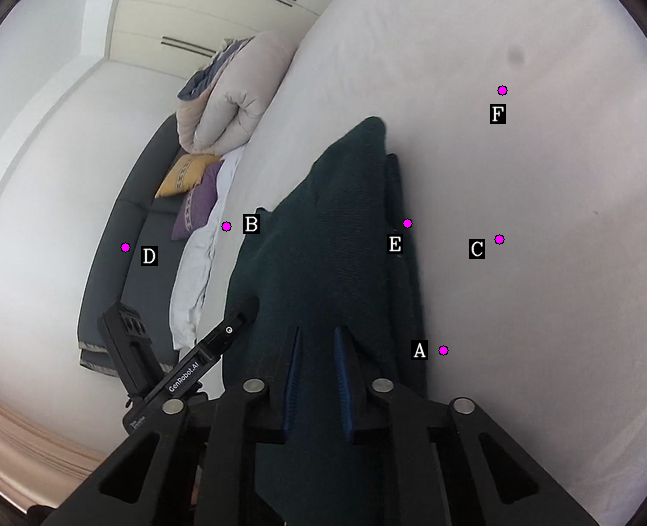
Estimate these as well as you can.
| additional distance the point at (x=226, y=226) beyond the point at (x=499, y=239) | 75.4 cm. |
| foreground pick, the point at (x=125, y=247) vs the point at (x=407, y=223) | The point at (x=407, y=223). |
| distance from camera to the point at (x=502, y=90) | 9.1 cm. |
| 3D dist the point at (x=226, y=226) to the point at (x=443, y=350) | 84.5 cm. |
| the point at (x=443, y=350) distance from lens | 9.4 cm. |
